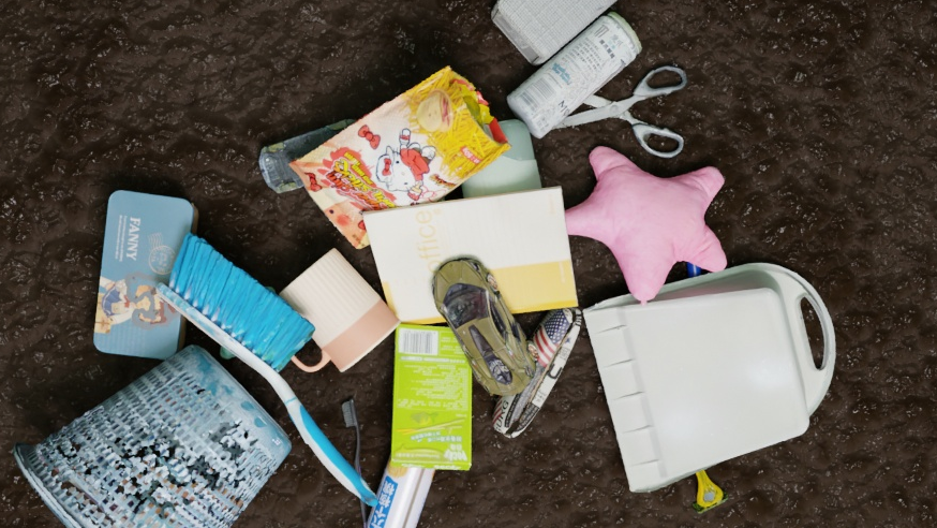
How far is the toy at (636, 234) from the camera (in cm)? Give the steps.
Opposite edges: (567, 232), (714, 233)
Physical size ~ 16.0 cm
Size in the image = sqrt((714 - 567)**2 + (233 - 232)**2) = 147 px
Focal length ~ 980 px
Distance from the camera = focal length * physical size / size in the image = 980 * 16.0 / 147 = 106.7 cm
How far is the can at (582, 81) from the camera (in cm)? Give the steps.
Opposite edges: (521, 119), (630, 26)
Physical size ~ 15.4 cm
Size in the image = sqrt((630 - 521)**2 + (119 - 26)**2) = 143 px
Distance from the camera = focal length * physical size / size in the image = 980 * 15.4 / 143 = 105.5 cm
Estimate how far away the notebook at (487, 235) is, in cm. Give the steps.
Opposite edges: (376, 269), (569, 245)
Physical size ~ 20.5 cm
Size in the image = sqrt((569 - 376)**2 + (269 - 245)**2) = 194 px
Distance from the camera = focal length * physical size / size in the image = 980 * 20.5 / 194 = 103.6 cm
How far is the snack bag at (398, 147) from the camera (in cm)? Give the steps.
Opposite edges: (320, 209), (488, 103)
Physical size ~ 20.2 cm
Size in the image = sqrt((488 - 320)**2 + (209 - 103)**2) = 199 px
Distance from the camera = focal length * physical size / size in the image = 980 * 20.2 / 199 = 99.5 cm
